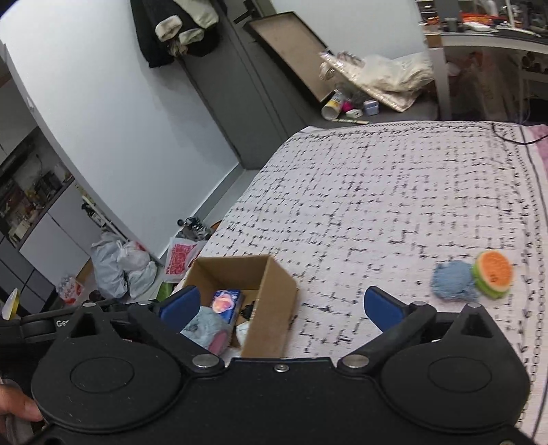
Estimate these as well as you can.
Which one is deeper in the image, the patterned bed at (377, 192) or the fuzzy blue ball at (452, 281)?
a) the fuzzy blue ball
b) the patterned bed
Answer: b
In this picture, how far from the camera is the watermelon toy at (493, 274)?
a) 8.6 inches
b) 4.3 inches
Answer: a
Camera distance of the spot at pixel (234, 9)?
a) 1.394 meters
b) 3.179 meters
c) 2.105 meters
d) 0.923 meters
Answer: d
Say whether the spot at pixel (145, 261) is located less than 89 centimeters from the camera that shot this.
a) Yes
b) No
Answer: b
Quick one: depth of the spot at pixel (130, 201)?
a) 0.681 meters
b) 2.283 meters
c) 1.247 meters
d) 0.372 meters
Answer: c
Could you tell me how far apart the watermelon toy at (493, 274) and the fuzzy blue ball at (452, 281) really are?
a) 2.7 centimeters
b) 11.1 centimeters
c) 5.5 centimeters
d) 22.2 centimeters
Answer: c
